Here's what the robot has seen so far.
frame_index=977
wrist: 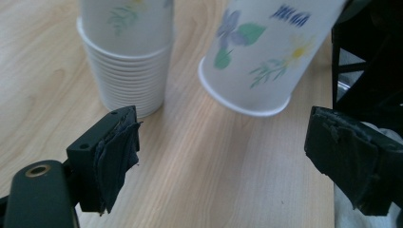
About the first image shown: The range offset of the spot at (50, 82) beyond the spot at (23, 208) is seventeen centimetres.
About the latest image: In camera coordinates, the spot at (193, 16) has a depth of thirty-four centimetres.
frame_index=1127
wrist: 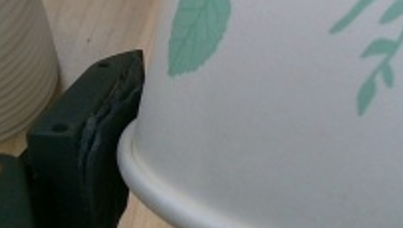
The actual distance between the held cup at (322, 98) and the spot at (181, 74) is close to two centimetres.
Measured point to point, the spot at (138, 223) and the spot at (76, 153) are twelve centimetres apart.
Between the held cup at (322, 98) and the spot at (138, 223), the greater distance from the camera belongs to the spot at (138, 223).
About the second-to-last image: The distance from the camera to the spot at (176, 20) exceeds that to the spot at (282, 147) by seven centimetres.
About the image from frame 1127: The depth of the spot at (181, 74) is six centimetres.
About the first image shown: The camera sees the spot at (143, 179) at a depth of twenty centimetres.
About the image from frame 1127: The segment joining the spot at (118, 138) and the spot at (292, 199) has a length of four centimetres.
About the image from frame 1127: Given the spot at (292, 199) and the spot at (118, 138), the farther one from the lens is the spot at (118, 138).
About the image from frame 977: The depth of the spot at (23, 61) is twenty-three centimetres.
